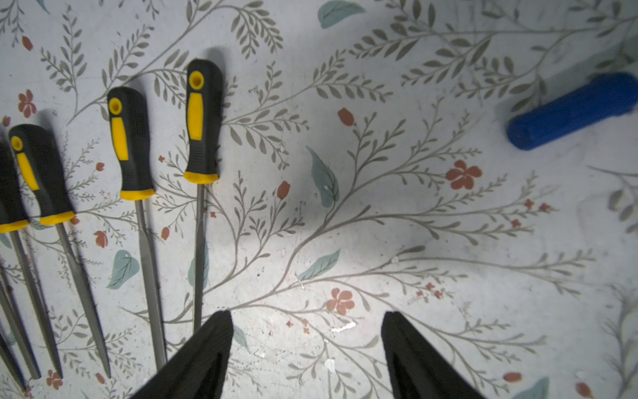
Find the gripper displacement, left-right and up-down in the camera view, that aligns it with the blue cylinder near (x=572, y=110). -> 10.7 cm to the right and 7.6 cm up.
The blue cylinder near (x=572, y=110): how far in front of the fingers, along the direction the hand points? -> 3.4 cm.
